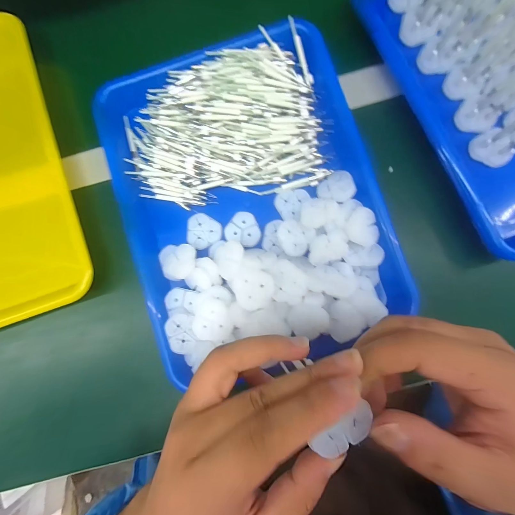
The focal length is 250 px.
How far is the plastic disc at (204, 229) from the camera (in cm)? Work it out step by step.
Endpoints: (202, 213), (202, 249)
Physical size ≈ 3.9 cm
Apparent size = 249 - 213 = 36 px
Distance = focal length * physical size / apparent size = 250 * 3.9 / 36 = 27.1 cm
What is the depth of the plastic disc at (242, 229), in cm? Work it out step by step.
Endpoints: (224, 231), (261, 231)
Physical size ≈ 3.9 cm
Apparent size = 261 - 224 = 37 px
Distance = focal length * physical size / apparent size = 250 * 3.9 / 37 = 26.4 cm
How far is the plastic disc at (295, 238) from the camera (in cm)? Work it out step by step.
Endpoints: (277, 230), (308, 247)
Physical size ≈ 3.6 cm
Apparent size = sqrt((308 - 277)^2 + (247 - 230)^2) = 35 px
Distance = focal length * physical size / apparent size = 250 * 3.6 / 35 = 25.7 cm
